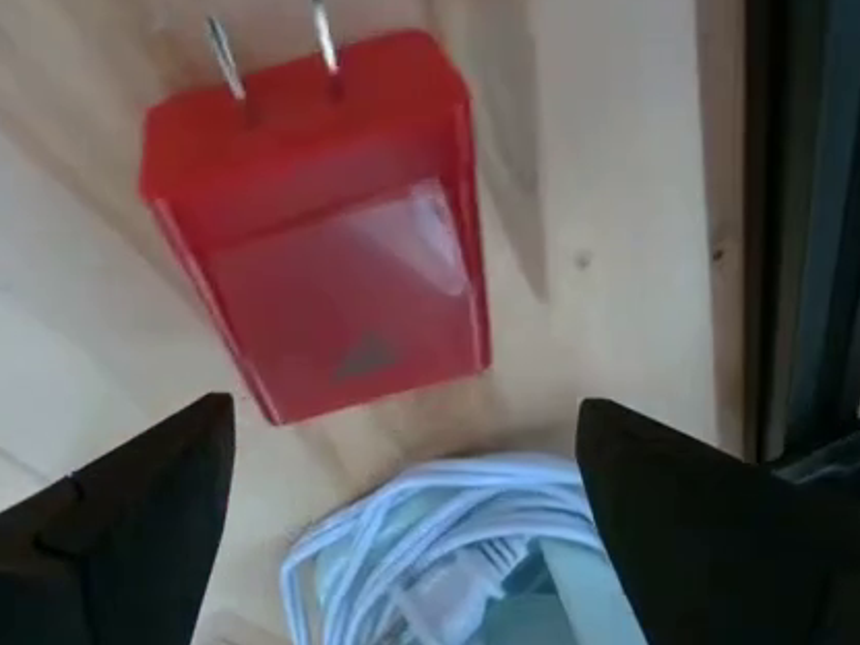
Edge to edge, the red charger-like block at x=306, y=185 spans 4.2 centimeters.
